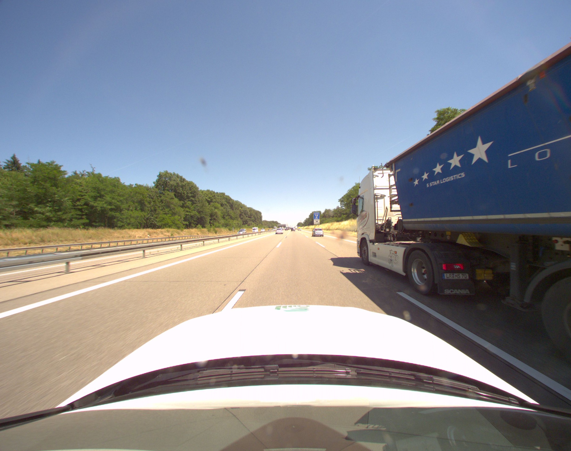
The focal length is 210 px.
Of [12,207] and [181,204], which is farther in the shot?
[181,204]

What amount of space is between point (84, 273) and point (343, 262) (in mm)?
9945

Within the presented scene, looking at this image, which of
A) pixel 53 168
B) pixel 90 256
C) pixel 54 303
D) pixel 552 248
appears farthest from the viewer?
pixel 53 168

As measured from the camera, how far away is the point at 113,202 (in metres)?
41.9

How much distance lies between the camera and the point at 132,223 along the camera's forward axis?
152 feet

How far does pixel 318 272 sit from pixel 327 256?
4.10 meters

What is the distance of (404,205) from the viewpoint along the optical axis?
6.84m

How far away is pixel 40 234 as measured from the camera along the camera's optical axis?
25362 mm

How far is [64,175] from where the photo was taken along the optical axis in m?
37.1

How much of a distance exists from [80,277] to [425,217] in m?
10.5

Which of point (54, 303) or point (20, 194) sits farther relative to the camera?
point (20, 194)

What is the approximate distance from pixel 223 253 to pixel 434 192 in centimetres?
1154

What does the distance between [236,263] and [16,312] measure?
6.18 meters

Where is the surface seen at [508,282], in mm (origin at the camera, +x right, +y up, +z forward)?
(3298, -871, 3212)

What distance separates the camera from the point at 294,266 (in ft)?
27.5

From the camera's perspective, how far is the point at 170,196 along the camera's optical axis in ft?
215

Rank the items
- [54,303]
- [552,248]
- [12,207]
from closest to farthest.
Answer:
[552,248]
[54,303]
[12,207]

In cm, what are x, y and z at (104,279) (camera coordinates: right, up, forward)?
(-576, -170, 663)

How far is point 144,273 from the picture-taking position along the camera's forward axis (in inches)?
296

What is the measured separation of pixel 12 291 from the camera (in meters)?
5.52

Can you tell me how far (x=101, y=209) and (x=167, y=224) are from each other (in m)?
18.6

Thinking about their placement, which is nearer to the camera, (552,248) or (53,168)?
(552,248)

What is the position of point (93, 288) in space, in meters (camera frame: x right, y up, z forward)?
(-5.19, -1.68, 5.65)
